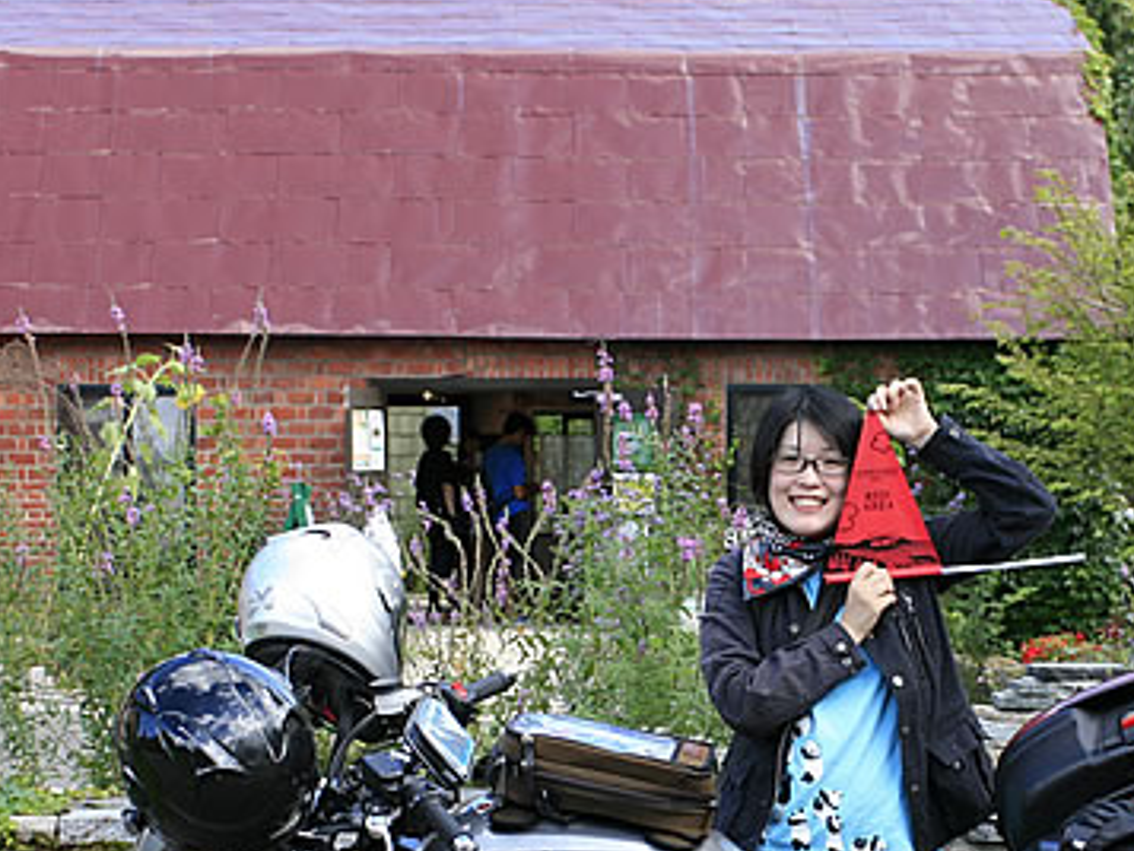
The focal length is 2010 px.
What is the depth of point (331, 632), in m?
3.316
